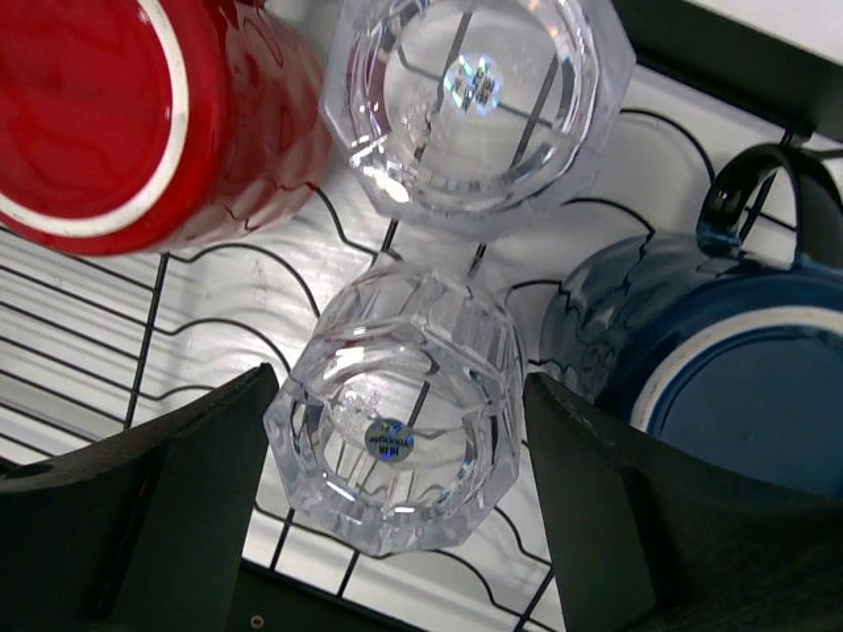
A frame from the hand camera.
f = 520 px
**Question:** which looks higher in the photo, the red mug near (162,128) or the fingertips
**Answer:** The red mug near (162,128).

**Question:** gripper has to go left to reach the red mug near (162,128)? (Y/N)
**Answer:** Y.

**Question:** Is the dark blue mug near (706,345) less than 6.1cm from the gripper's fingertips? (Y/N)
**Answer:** N.

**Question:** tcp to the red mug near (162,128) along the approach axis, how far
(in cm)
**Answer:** Around 2.9cm.

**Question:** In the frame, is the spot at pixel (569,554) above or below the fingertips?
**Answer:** Below.

